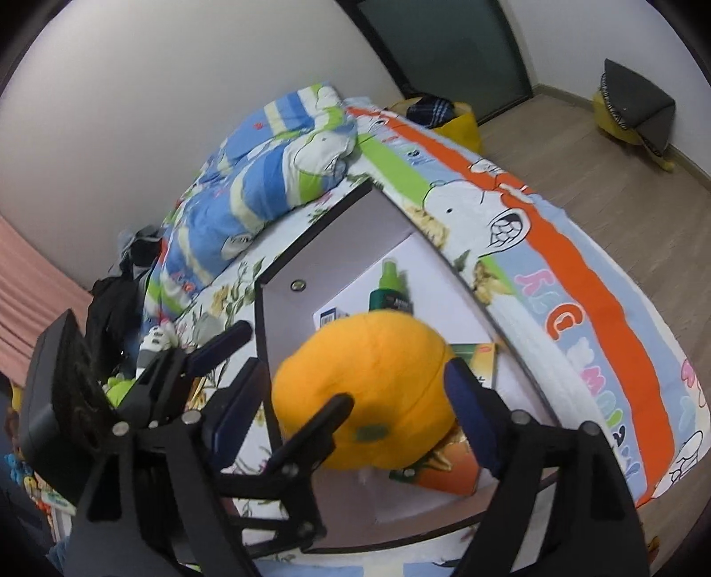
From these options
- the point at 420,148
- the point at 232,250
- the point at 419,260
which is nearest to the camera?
the point at 419,260

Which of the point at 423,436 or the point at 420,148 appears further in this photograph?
the point at 420,148

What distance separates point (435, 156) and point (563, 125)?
3.938 feet

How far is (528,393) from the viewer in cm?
20.2

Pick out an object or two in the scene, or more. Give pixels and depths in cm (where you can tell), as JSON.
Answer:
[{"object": "plush pumpkin", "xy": [369, 390], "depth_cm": 15.8}, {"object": "orange packet", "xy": [449, 471], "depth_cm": 19.1}, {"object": "box", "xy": [311, 239], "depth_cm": 33.2}, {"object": "green plush", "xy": [118, 386]}]

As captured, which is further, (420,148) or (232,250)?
(232,250)

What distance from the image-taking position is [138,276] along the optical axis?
0.742 m

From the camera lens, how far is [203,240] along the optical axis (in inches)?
24.52

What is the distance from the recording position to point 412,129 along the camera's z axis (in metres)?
0.600

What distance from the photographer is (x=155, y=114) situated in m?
0.772

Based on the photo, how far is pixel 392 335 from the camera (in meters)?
0.172

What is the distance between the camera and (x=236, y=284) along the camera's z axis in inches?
24.93

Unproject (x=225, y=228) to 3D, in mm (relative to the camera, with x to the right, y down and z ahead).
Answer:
(-321, -147, 598)

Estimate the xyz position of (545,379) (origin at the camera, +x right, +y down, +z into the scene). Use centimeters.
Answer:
(17.7, 8.6, 20.2)

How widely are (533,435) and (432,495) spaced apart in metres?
0.209

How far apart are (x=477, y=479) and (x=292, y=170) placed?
0.626 metres

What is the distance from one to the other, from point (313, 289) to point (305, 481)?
30.8 cm

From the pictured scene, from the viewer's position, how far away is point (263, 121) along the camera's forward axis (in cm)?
88.5
